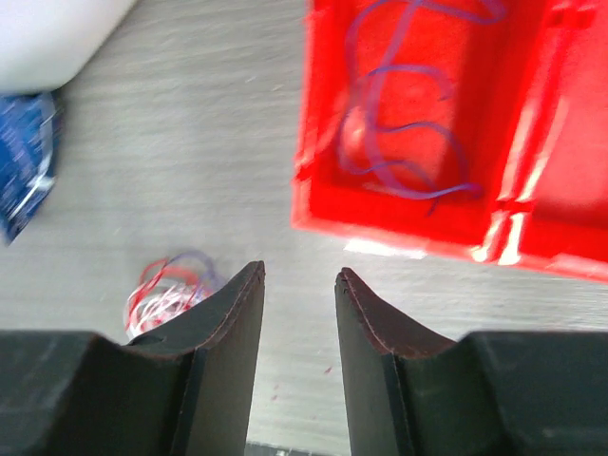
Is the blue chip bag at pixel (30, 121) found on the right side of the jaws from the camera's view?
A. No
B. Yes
A
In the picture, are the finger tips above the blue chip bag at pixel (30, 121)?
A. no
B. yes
A
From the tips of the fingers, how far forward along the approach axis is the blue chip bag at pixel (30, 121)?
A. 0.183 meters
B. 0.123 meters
A
